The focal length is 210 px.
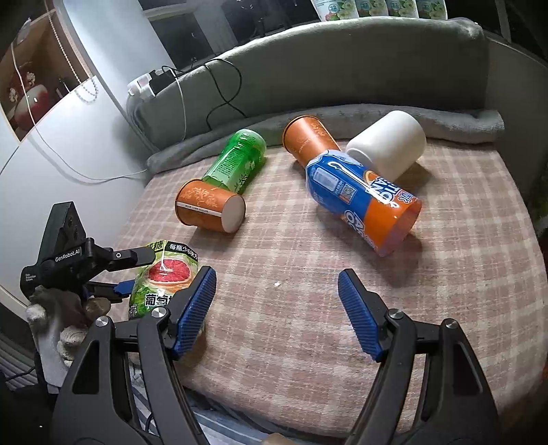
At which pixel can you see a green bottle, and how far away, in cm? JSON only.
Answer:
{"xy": [236, 163], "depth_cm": 30.5}

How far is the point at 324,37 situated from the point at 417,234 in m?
0.30

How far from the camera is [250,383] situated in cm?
15.2

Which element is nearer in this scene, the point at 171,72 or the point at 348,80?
the point at 348,80

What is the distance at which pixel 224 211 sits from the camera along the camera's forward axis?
24.9cm

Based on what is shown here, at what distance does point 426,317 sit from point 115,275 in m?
0.49

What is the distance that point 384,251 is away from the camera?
169 mm

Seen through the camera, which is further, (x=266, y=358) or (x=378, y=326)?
(x=266, y=358)

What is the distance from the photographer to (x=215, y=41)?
0.79m

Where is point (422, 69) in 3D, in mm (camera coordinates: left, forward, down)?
(-232, 209, -232)

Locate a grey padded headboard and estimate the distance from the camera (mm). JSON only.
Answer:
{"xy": [343, 68], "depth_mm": 266}

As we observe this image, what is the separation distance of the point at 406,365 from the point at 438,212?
211 mm

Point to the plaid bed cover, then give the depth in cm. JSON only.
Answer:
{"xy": [308, 274], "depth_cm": 20.7}

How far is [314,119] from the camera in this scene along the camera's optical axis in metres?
0.28

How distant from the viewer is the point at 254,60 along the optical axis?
0.29 meters

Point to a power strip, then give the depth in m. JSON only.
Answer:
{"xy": [147, 86], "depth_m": 0.367}

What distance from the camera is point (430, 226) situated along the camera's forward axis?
7.24 inches

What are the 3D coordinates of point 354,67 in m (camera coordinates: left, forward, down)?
(-0.125, 0.257, -0.236)

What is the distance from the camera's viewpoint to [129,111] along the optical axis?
1.521 ft

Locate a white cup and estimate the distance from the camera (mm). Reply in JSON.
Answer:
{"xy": [389, 144], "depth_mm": 194}

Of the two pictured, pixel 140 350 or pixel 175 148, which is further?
pixel 175 148

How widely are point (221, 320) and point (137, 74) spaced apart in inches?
29.14
